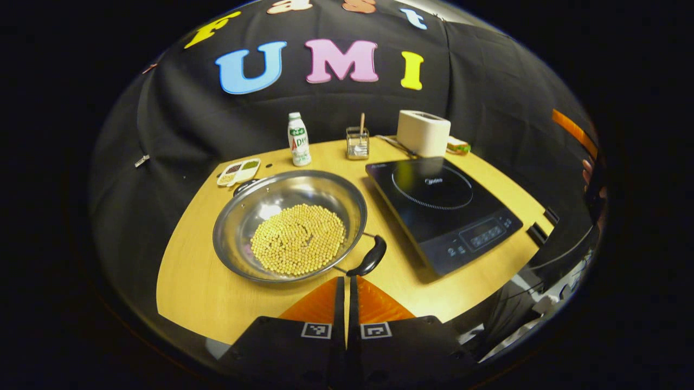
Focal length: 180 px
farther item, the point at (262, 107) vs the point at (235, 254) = The point at (262, 107).
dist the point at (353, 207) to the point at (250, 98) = 71.7 cm.
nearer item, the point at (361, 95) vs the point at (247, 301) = The point at (247, 301).
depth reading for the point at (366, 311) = 8.2 cm.
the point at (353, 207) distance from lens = 30.4 cm.
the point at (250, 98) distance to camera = 55.6 cm.
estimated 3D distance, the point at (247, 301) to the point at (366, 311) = 22.9 cm.
